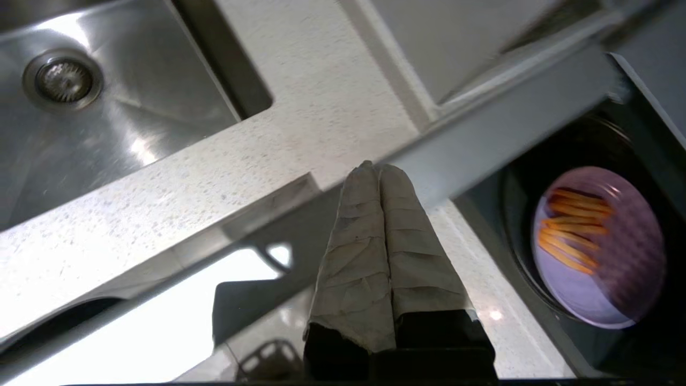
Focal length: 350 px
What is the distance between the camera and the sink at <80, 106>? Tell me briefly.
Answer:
620 mm or so.
